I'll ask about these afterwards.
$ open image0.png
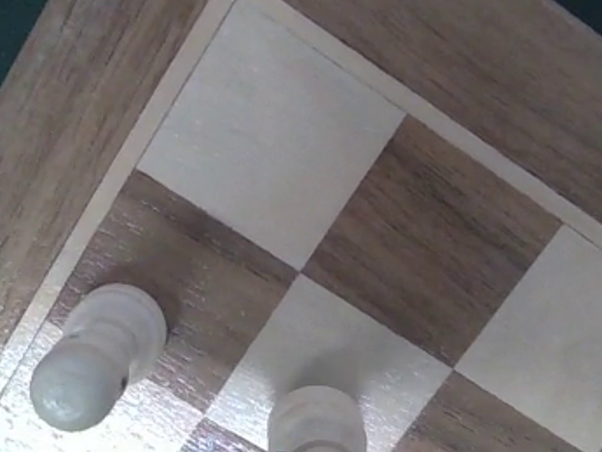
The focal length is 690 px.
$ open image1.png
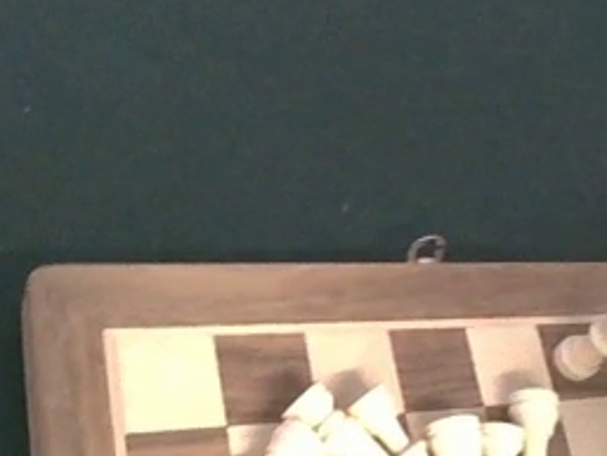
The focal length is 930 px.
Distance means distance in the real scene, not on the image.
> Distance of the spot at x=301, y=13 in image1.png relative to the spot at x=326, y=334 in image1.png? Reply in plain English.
Taking depth into account, the spot at x=326, y=334 in image1.png and the spot at x=301, y=13 in image1.png are 16 centimetres apart.
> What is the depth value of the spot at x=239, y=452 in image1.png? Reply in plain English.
The spot at x=239, y=452 in image1.png appears at a camera distance of 28 centimetres.
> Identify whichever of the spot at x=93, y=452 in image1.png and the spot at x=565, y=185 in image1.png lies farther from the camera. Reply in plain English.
Comparing the spot at x=565, y=185 in image1.png and the spot at x=93, y=452 in image1.png, the more distant object is the spot at x=565, y=185 in image1.png.
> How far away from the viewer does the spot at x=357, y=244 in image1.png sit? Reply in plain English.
The spot at x=357, y=244 in image1.png sits 36 centimetres from the camera.
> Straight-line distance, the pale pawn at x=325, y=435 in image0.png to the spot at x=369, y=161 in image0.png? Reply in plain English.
The Euclidean distance from the pale pawn at x=325, y=435 in image0.png to the spot at x=369, y=161 in image0.png measures 4 centimetres.
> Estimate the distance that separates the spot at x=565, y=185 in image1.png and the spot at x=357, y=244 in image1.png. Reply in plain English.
Taking depth into account, the spot at x=565, y=185 in image1.png and the spot at x=357, y=244 in image1.png are 11 centimetres apart.
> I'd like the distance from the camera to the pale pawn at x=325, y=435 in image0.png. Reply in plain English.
The distance between the camera and the pale pawn at x=325, y=435 in image0.png comes out to 10 centimetres.
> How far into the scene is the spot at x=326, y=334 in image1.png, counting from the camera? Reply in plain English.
The spot at x=326, y=334 in image1.png has a depth from the camera of 31 centimetres.
